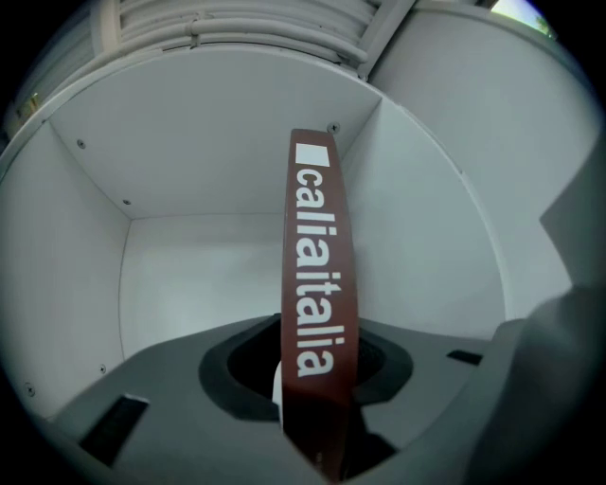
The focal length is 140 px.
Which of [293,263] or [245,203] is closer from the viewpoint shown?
[293,263]

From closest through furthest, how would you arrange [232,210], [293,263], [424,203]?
[293,263]
[424,203]
[232,210]

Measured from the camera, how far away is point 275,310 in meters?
0.217

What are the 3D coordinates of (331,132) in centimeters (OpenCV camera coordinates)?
(3.3, -12.9, 14.1)

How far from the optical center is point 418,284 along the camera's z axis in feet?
0.323

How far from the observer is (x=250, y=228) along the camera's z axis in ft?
0.827

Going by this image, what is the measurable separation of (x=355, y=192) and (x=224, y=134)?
0.164 meters

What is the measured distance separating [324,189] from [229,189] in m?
0.185

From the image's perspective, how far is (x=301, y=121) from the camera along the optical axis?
12.5cm

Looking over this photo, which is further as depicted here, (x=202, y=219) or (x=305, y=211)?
(x=202, y=219)

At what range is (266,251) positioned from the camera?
24.7cm

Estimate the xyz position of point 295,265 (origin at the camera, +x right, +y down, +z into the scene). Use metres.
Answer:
(-0.003, 0.009, 0.058)

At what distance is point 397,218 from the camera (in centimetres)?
11.6

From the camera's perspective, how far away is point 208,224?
0.751 ft

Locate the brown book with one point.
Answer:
(317,237)

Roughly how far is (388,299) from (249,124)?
22.8cm

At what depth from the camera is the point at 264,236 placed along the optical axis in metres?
0.256

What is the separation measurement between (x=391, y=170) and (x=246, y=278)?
24.2 cm
